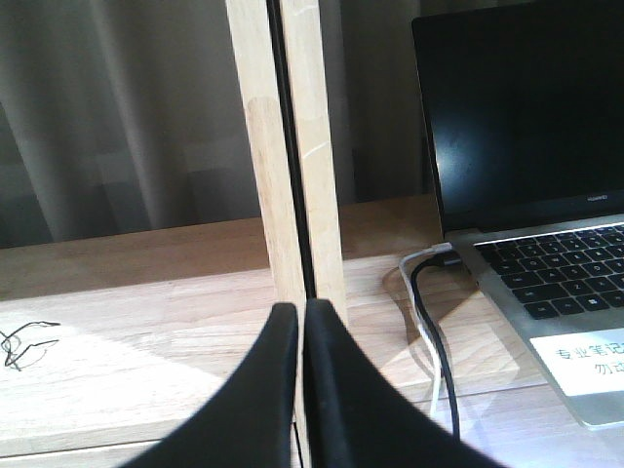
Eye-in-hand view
Is the spot at x=228, y=416 less than 50 millimetres out from the lens? Answer yes or no.
Answer:
No.
Distance of the laptop at x=545, y=196 from the lens (mm)?
Answer:
473 millimetres.
Which is the far one, the spot at x=138, y=228 or the spot at x=269, y=48?
Answer:
The spot at x=138, y=228.
Between the spot at x=295, y=341 and the spot at x=468, y=339, what's closest to the camera?
Answer:
The spot at x=295, y=341.
Tell me how far into the scene the spot at x=539, y=196 sits, measured from the camera. Answer in mm.
Answer:
473 millimetres.
How far is the spot at x=294, y=169 from where the picture was taken (mm)?
Answer:
261 millimetres.
What's the straight distance from the spot at x=138, y=228 over to the spot at x=294, y=169 (mm)?
Answer:
467 millimetres.
